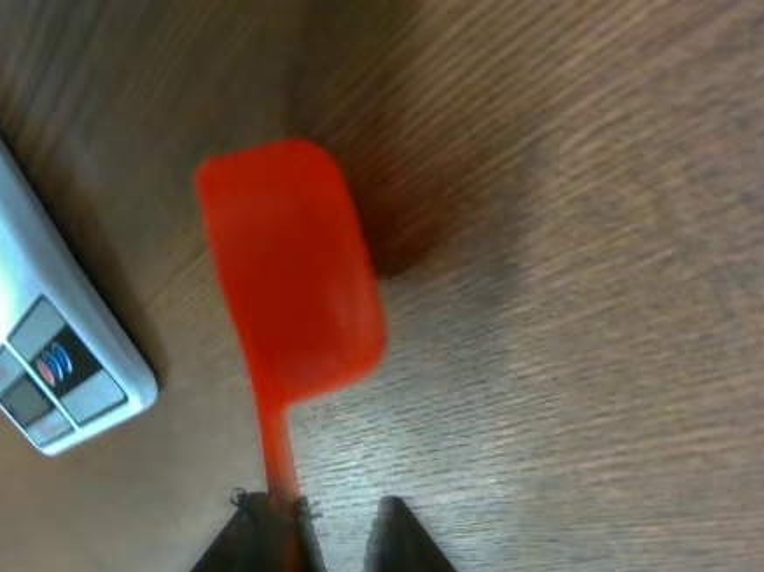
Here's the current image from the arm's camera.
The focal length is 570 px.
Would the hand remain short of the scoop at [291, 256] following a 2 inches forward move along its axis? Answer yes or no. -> No
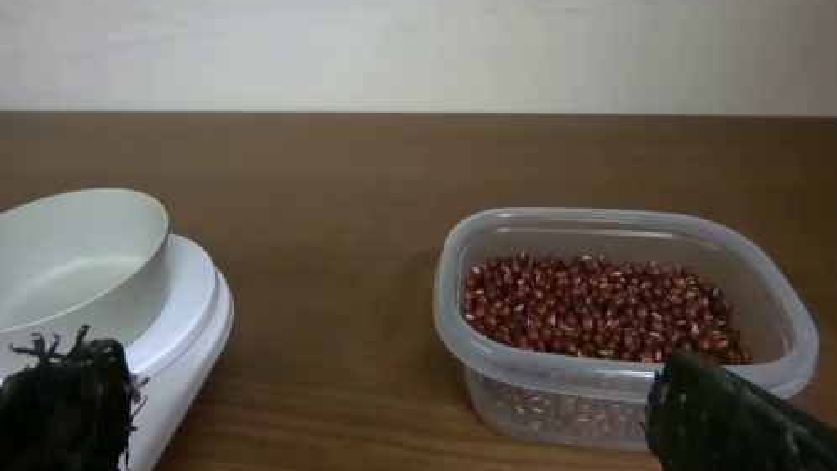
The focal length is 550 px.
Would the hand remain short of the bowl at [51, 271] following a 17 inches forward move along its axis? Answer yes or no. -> No
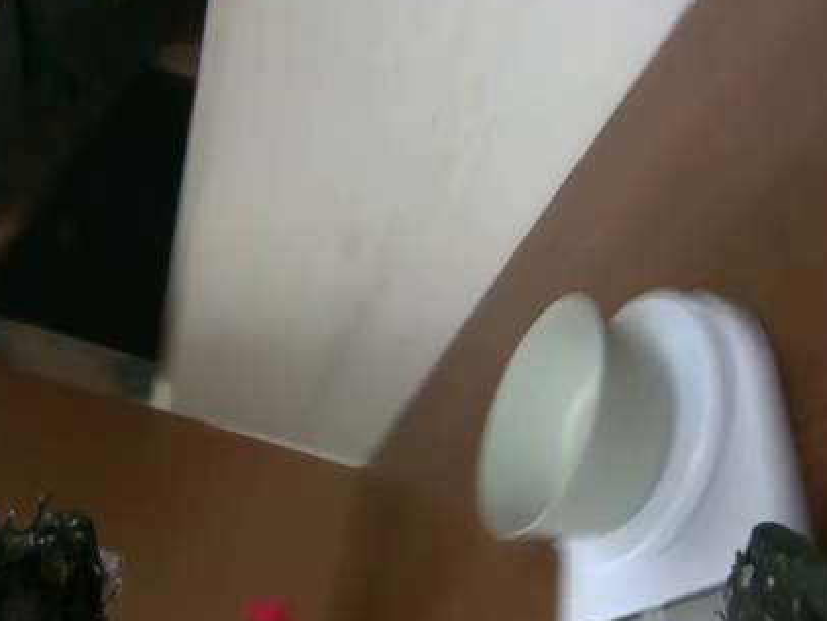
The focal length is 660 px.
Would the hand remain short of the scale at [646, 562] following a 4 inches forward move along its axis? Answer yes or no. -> Yes
